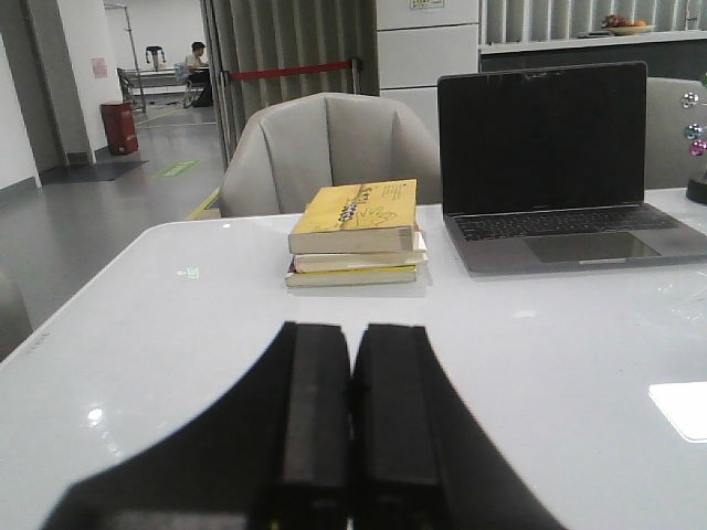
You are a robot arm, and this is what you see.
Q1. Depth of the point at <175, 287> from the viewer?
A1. 665 mm

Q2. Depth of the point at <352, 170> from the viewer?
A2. 1176 mm

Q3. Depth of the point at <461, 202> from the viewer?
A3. 821 mm

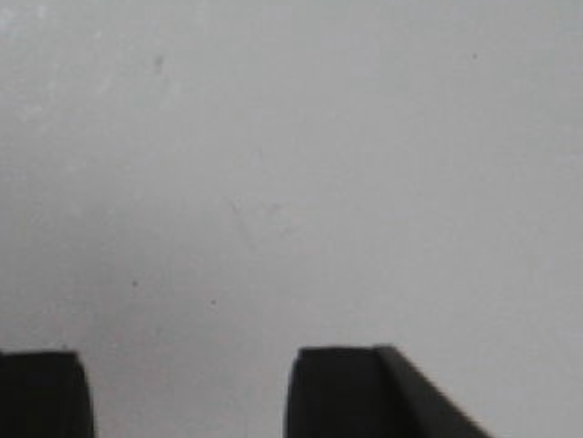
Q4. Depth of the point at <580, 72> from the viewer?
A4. 327 mm

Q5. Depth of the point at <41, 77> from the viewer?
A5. 289 mm

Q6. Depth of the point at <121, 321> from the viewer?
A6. 276 mm

